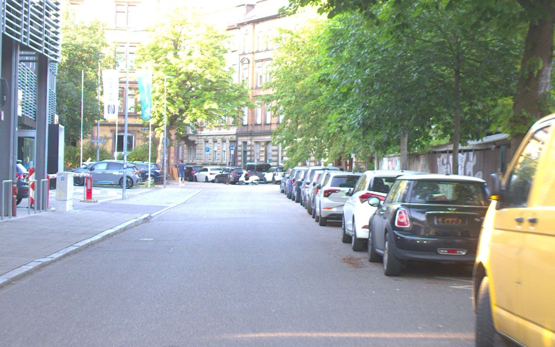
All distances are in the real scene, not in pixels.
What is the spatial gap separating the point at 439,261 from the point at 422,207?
2.69ft

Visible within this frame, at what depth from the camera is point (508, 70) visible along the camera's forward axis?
3151 centimetres

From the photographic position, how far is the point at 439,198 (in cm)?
1667

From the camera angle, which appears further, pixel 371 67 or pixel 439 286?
pixel 371 67

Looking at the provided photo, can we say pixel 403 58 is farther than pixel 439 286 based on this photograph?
Yes

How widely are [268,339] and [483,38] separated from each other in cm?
2176

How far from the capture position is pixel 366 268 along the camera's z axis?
18.0m

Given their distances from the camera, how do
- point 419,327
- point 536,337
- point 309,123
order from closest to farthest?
point 536,337, point 419,327, point 309,123

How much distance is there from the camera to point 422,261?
17026 millimetres

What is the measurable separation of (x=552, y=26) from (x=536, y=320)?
18.2m

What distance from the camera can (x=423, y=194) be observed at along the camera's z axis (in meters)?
16.6

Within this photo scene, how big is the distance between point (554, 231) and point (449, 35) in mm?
24593

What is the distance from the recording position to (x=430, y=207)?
1664 centimetres

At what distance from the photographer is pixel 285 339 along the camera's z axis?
34.2ft

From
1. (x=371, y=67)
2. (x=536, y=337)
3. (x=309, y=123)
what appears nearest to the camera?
(x=536, y=337)

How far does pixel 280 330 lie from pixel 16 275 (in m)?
5.49

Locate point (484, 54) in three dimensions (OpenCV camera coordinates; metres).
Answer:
(5.33, -3.04, 31.90)

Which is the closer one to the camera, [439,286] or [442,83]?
[439,286]

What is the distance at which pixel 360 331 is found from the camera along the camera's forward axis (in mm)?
11162

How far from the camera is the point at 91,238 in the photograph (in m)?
23.0

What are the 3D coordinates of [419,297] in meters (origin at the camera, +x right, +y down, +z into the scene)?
(1.64, 1.42, 14.22)

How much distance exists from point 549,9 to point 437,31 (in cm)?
838

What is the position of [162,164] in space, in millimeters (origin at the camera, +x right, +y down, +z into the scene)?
(-7239, -547, 77585)
